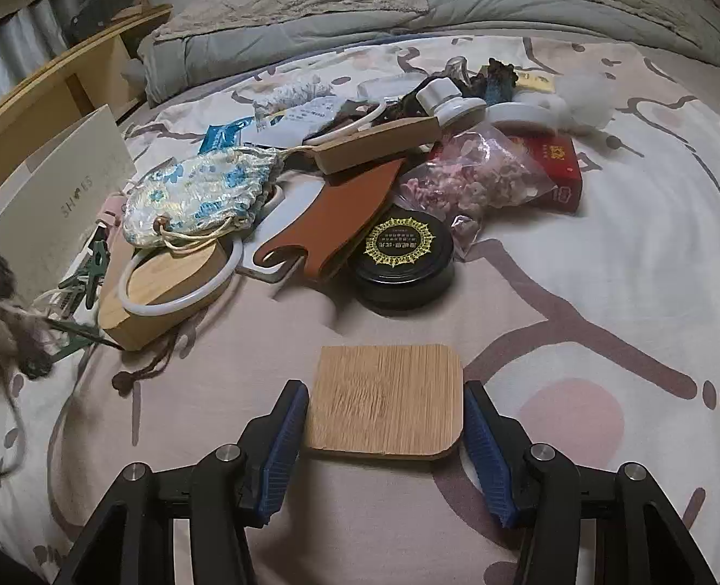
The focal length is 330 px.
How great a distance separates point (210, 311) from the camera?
16.6cm

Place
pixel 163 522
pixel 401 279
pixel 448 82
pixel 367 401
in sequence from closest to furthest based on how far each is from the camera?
1. pixel 163 522
2. pixel 367 401
3. pixel 401 279
4. pixel 448 82

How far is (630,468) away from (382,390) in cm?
8.4

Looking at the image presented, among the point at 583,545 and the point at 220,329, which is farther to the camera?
the point at 220,329

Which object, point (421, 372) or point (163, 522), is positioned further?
point (421, 372)

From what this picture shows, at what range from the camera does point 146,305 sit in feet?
0.496

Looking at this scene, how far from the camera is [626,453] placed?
79 millimetres

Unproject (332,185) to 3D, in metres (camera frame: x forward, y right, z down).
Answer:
(0.180, -0.016, -0.060)

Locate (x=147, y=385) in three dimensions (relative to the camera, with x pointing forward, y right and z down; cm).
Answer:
(14.9, -11.5, 4.8)

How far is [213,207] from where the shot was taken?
0.652 ft

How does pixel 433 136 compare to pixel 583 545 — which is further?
pixel 433 136

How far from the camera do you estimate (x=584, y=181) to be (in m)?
0.163

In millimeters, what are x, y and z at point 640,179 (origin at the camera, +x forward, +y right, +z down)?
(155, 184, -78)

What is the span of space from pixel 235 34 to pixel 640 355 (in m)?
0.884

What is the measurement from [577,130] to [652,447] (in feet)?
0.721

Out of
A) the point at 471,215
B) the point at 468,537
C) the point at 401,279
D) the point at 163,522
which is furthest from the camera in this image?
the point at 471,215

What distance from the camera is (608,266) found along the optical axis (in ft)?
0.415

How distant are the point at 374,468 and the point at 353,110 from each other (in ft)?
0.827

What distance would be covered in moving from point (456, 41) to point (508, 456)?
464 mm

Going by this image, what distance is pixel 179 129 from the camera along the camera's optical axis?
40.7 cm

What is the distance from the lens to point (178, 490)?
66 mm

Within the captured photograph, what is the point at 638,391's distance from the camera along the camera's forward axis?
90mm

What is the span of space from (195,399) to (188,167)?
0.163 meters
